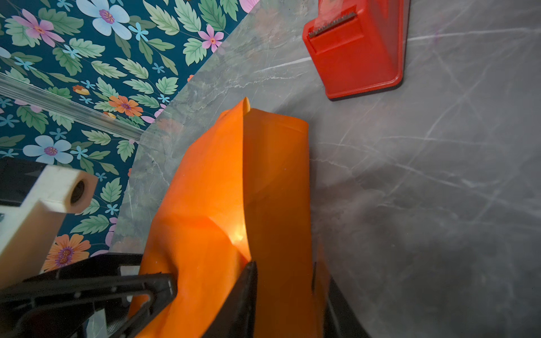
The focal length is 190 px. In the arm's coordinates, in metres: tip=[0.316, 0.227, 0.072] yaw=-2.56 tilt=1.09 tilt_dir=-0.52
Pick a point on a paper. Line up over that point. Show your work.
Paper: pixel (234, 190)
Spot straight below the gripper: (336, 267)
Gap right in the image: about -0.021 m
Gap up in the image: about 0.040 m
Image right, in the arm's axes = (cos(yaw), sin(yaw)) = (cos(-2.56), sin(-2.56)) = (-0.836, -0.549)
Image up, in the arm's axes = (-sin(yaw), cos(yaw)) = (0.549, -0.836)
Move = gap right * image right + gap up * image up = -0.021 * (-0.836, -0.549) + 0.040 * (0.549, -0.836) = (0.040, -0.022) m
Target = tip + move = (0.316, 0.227) + (0.040, -0.022) = (0.356, 0.205) m
Length of the move = sqrt(0.040^2 + (-0.022)^2) = 0.046 m
Lined up before the move (within 0.02 m)? 0.046 >= 0.02, so no
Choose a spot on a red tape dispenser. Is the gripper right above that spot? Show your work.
Red tape dispenser: pixel (357, 49)
Spot straight below the gripper: (336, 267)
Gap right in the image: about 0.055 m
Gap up in the image: about 0.122 m
Image right, in the arm's axes = (cos(yaw), sin(yaw)) = (cos(-2.56), sin(-2.56)) = (-0.836, -0.549)
Image up, in the arm's axes = (-sin(yaw), cos(yaw)) = (0.549, -0.836)
Move = gap right * image right + gap up * image up = 0.055 * (-0.836, -0.549) + 0.122 * (0.549, -0.836) = (0.021, -0.132) m
Target = tip + move = (0.316, 0.227) + (0.021, -0.132) = (0.337, 0.095) m
Length of the move = sqrt(0.021^2 + (-0.132)^2) = 0.134 m
Lined up (within 0.02 m)? 0.134 >= 0.02, so no
